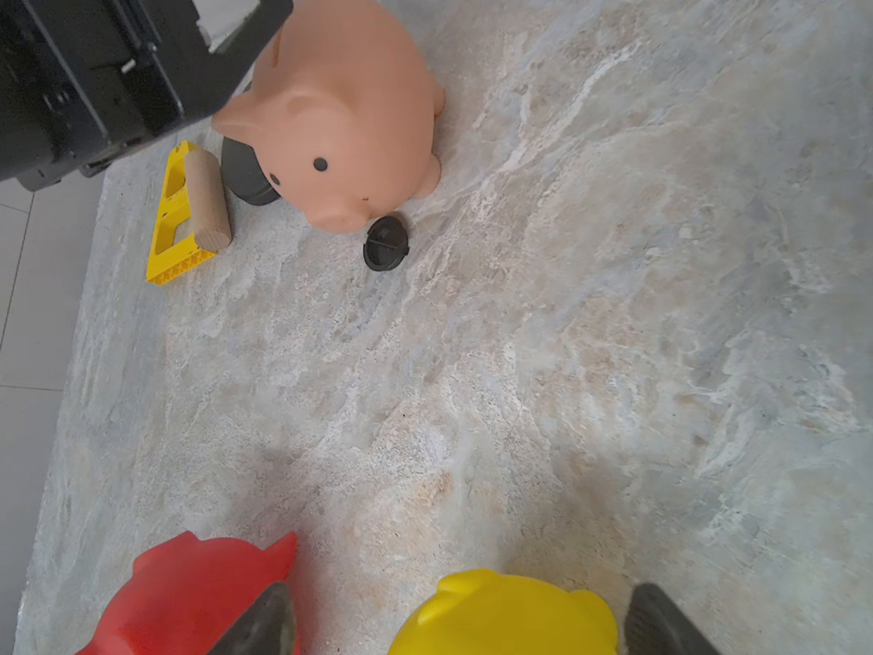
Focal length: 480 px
Side of the black round-based stand seen at (388, 238) with respect to the end effector: left or right?
Answer:
Left
In this image, is the red piggy bank less than 400 mm from the tips of the fingers?
Answer:
Yes
If I wanted my jaws lined up with the wooden cylinder, how far would I slide sideways?
Answer:
Left by 223 mm
How far is the wooden cylinder in front of your fingers, counting only the gripper's forward direction?
Answer:
353 mm
Along the gripper's pointing direction, how far is the fingertip plane from the black round-based stand seen at (388, 238)?
Answer:
245 mm
